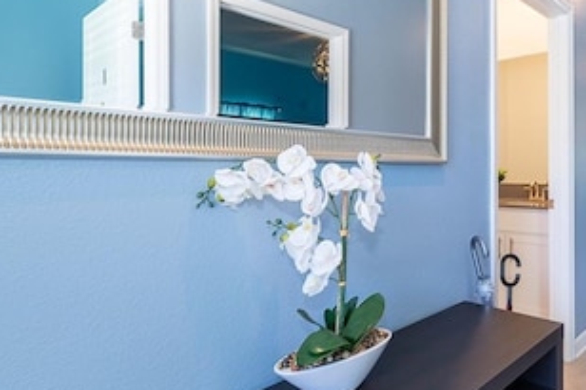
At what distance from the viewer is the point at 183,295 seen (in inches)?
38.9

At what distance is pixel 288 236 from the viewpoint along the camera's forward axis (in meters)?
0.92

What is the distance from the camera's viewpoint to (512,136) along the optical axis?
4.27 metres

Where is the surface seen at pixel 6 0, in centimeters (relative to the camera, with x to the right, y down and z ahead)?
(-41, -30, 81)

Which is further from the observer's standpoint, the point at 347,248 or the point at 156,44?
the point at 347,248

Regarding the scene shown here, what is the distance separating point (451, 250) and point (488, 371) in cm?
54

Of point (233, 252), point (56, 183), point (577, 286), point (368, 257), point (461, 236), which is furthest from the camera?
point (577, 286)

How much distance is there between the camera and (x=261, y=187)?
3.08ft

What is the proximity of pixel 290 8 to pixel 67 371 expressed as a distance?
0.85 metres

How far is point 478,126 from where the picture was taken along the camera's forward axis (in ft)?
5.32

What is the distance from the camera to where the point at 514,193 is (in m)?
3.36

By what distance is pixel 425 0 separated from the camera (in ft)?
4.52

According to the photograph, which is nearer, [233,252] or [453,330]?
[233,252]

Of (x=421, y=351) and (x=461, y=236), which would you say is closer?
(x=421, y=351)

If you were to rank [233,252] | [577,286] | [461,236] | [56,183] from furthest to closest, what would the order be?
[577,286], [461,236], [233,252], [56,183]

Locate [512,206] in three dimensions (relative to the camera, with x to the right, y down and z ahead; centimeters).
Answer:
(140, 8, 258)

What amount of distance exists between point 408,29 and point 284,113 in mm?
545

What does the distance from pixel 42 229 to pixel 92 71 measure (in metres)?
0.27

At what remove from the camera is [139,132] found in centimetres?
92

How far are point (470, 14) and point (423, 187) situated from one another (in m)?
0.72

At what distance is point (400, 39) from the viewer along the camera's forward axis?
4.36ft

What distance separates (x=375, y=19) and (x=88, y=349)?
1034 millimetres

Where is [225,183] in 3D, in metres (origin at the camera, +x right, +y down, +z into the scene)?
(-0.11, -0.02, 0.90)
